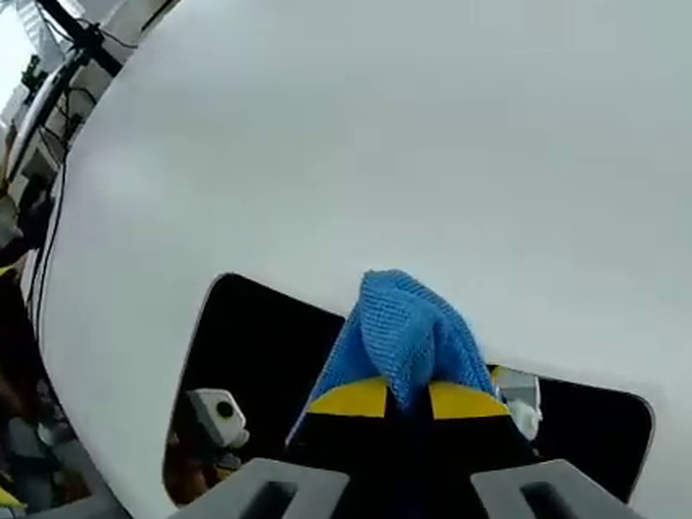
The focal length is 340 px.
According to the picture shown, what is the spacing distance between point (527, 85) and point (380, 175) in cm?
10.0

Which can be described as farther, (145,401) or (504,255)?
(145,401)

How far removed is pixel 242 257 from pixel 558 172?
16.9 cm

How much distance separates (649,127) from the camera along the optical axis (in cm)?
11.9

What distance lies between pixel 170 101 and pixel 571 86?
13.34 inches

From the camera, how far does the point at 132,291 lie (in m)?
0.22

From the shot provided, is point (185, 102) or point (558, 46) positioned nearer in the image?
point (558, 46)

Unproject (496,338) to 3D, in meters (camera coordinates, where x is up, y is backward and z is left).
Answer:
(-0.033, -0.125, -0.059)

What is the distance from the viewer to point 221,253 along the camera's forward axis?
191 mm

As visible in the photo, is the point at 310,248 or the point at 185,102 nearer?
the point at 310,248

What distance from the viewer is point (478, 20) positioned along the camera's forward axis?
0.18m

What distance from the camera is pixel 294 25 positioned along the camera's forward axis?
248 mm

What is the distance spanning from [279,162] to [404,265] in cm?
10.0

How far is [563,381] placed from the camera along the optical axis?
0.11m

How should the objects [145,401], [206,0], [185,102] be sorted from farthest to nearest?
[206,0]
[185,102]
[145,401]

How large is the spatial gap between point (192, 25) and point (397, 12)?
1.095ft

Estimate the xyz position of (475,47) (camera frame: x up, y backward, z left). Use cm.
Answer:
(13.2, -17.3, -7.8)

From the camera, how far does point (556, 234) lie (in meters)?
0.13

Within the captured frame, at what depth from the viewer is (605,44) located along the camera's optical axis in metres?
0.14

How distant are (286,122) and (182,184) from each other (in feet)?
0.30

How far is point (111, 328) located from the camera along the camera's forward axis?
0.713ft

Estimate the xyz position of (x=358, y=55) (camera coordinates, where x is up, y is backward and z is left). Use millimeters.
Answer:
(138, -203, -6)

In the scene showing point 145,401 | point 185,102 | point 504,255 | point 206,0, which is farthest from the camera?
point 206,0
